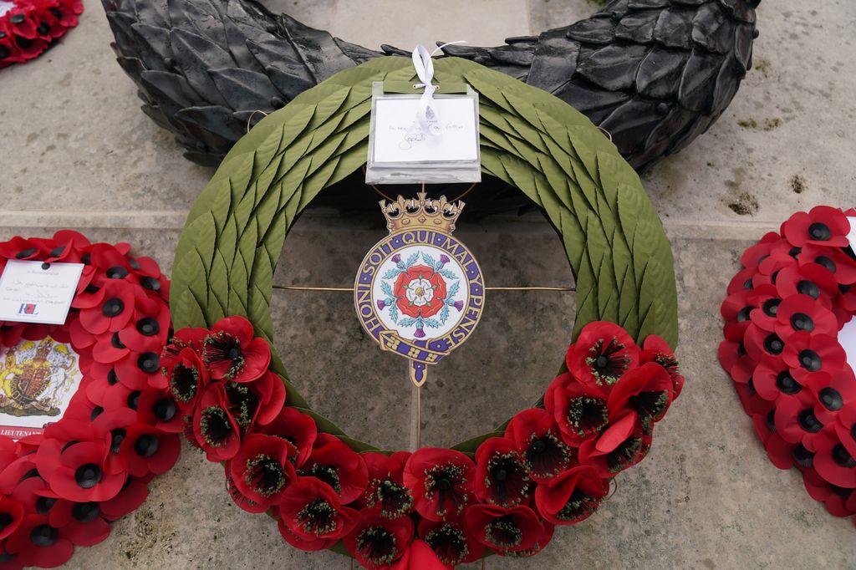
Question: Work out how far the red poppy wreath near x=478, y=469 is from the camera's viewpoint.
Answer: approximately 71.4 cm

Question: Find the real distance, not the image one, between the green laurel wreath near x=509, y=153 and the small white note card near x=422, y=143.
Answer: approximately 10.4 cm

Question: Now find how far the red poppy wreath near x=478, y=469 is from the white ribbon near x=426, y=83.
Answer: approximately 45.9 cm

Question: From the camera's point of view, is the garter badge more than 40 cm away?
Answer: yes

